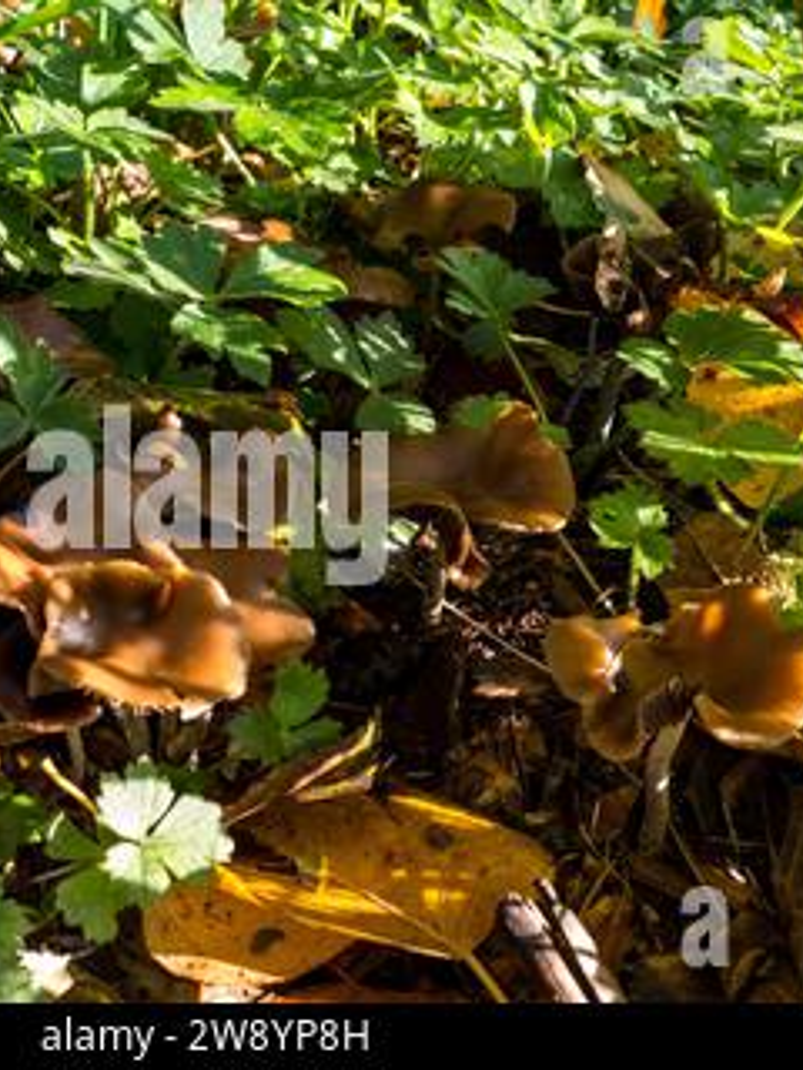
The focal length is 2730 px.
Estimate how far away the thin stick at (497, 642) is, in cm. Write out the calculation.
Edges: (442, 603), (551, 675)
Real size ≈ 3.1 cm
Size in pixels = √((551 − 442)² + (675 − 603)²) = 131 px
Depth = focal length × real size ÷ size in pixels = 2730 × 3.1 ÷ 131 = 64.6 cm
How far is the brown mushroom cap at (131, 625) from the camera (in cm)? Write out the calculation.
Edges: (36, 639), (248, 639)
Real size ≈ 4.5 cm
Size in pixels = 248 − 36 = 212 px
Depth = focal length × real size ÷ size in pixels = 2730 × 4.5 ÷ 212 = 57.9 cm
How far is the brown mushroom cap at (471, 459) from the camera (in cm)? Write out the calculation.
Edges: (390, 469), (571, 469)
Real size ≈ 4.1 cm
Size in pixels = 571 − 390 = 181 px
Depth = focal length × real size ÷ size in pixels = 2730 × 4.1 ÷ 181 = 61.8 cm
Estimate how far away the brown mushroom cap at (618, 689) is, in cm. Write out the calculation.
Edges: (621, 615), (621, 764)
Real size ≈ 3.2 cm
Size in pixels = 764 − 615 = 149 px
Depth = focal length × real size ÷ size in pixels = 2730 × 3.2 ÷ 149 = 58.6 cm
